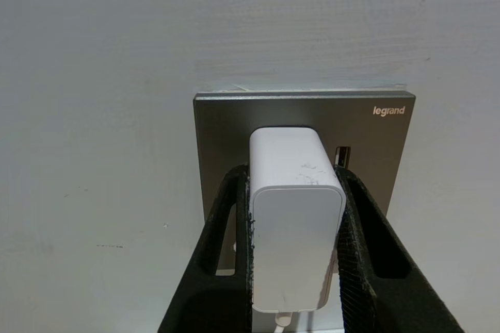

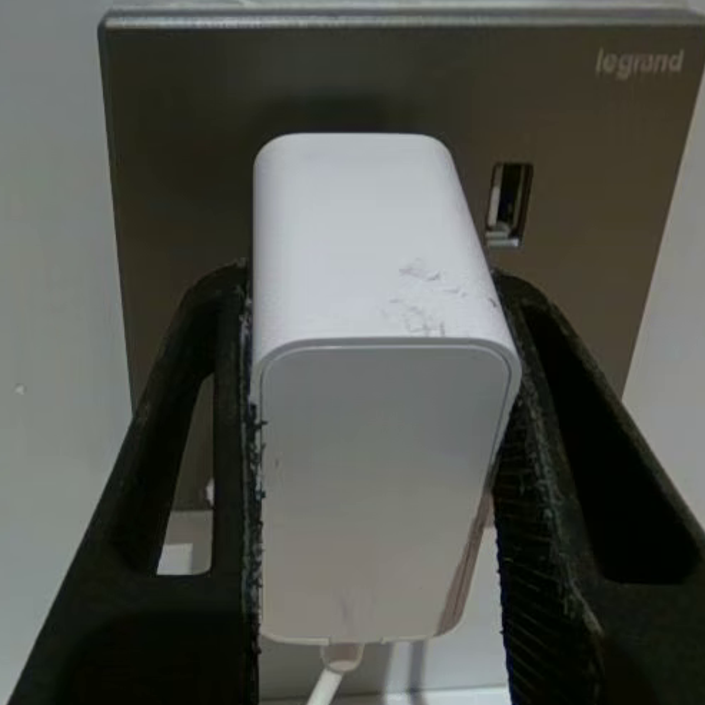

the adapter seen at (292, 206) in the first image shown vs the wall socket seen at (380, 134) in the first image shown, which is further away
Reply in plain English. Of the adapter seen at (292, 206) in the first image shown and the wall socket seen at (380, 134) in the first image shown, the one with the larger depth is the wall socket.
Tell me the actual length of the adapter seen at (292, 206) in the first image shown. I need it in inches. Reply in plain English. A ruler laid along the adapter seen at (292, 206) in the first image shown would read about 2.9 inches.
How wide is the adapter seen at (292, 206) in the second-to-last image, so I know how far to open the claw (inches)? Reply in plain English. The adapter seen at (292, 206) in the second-to-last image measures 1.1 inches across.
